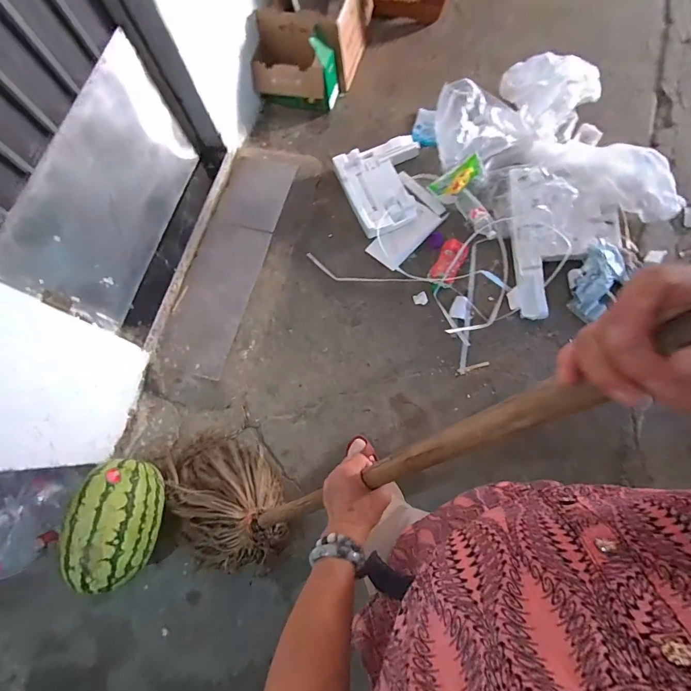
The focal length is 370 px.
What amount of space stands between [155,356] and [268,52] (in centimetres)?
139.2

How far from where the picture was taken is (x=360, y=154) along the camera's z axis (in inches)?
60.03

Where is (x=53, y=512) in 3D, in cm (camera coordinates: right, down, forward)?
(-98.3, 56.3, 126.0)

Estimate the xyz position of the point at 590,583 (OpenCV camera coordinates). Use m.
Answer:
(0.147, 0.143, 0.225)

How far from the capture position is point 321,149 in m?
1.621

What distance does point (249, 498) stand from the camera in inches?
47.32

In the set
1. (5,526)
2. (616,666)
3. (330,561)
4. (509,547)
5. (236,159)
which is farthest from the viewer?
(236,159)

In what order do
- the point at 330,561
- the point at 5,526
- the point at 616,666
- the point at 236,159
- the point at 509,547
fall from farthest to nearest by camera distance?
1. the point at 236,159
2. the point at 5,526
3. the point at 330,561
4. the point at 509,547
5. the point at 616,666

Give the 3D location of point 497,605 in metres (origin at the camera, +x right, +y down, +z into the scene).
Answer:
(0.090, 0.155, 0.222)

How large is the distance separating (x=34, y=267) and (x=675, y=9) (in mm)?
2918

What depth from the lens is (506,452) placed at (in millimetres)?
1319

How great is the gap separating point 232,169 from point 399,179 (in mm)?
711

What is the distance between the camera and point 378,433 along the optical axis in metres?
1.283

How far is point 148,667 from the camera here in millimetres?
1170

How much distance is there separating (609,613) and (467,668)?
0.085 meters

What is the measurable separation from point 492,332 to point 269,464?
3.002 feet

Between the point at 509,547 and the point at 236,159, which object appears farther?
the point at 236,159

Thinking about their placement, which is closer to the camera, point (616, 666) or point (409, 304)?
point (616, 666)

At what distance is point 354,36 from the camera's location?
5.326 feet

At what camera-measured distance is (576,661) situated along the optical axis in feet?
0.635

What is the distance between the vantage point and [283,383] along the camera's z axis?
4.492 ft

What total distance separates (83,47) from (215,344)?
0.917 meters

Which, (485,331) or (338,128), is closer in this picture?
(485,331)
